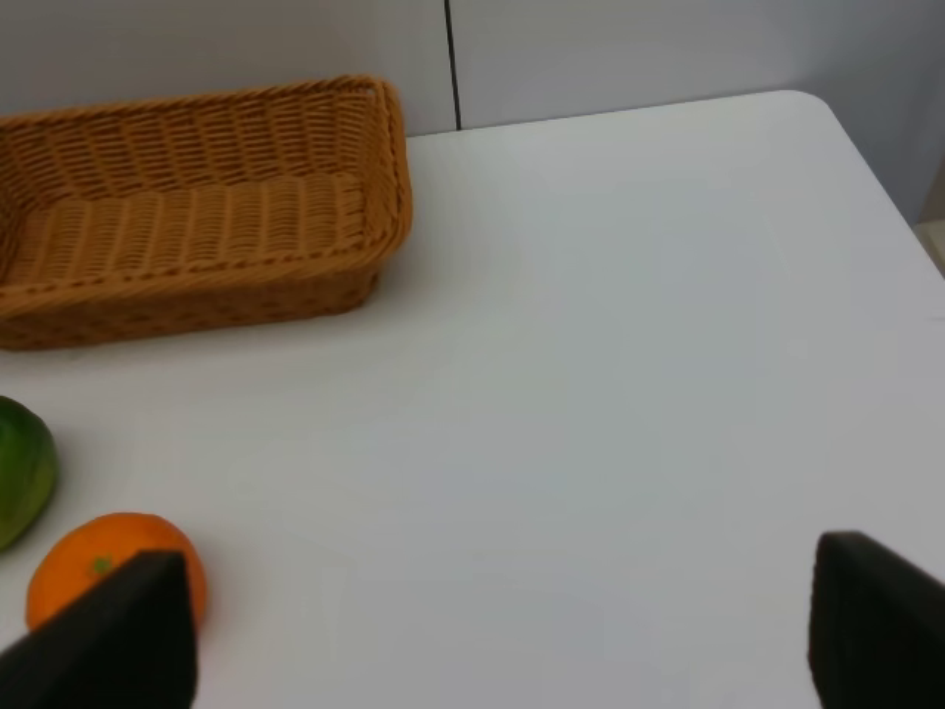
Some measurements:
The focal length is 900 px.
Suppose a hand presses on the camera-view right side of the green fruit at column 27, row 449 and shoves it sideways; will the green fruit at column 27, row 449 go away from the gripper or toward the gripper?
away from the gripper

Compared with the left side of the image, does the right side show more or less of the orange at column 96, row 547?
less

